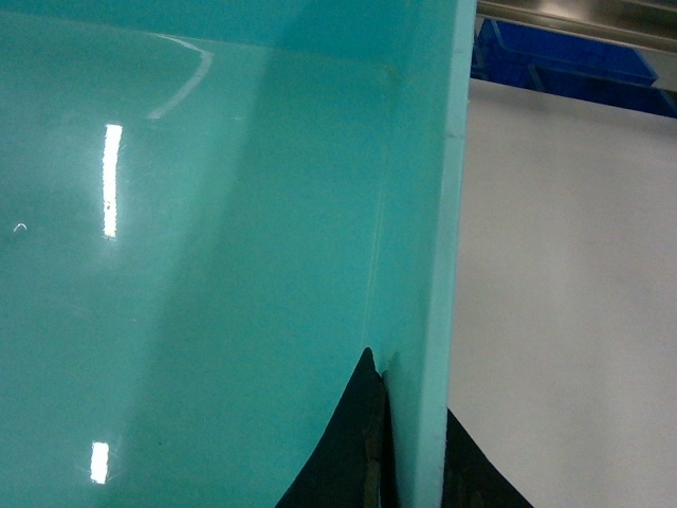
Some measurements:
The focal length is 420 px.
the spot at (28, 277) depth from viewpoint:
16.3 centimeters
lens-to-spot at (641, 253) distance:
38.6 centimeters
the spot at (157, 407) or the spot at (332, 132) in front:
the spot at (157, 407)
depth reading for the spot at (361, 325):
16.0 centimeters
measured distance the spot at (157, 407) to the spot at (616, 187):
45.6 centimeters
